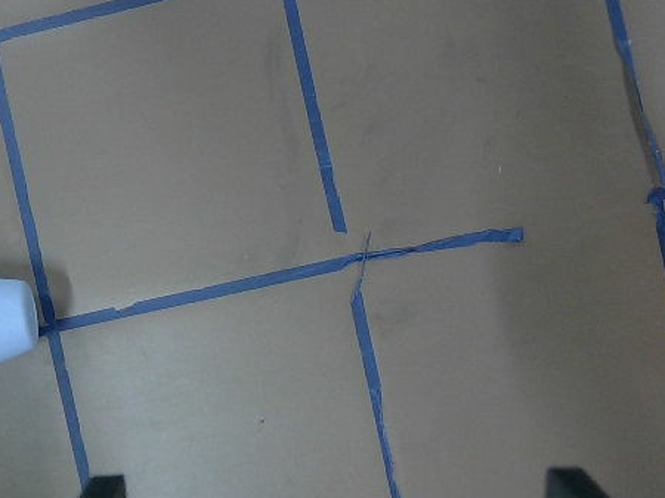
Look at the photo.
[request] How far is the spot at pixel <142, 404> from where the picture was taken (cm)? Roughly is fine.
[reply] 54 centimeters
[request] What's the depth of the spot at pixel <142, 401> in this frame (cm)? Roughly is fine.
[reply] 54 centimeters
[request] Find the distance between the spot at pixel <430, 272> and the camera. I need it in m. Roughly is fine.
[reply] 0.54 meters
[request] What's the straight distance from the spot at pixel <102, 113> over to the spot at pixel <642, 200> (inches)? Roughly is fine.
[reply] 17 inches
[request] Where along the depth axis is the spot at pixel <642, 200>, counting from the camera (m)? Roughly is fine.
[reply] 0.54 meters
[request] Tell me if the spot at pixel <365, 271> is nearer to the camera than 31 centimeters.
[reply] No
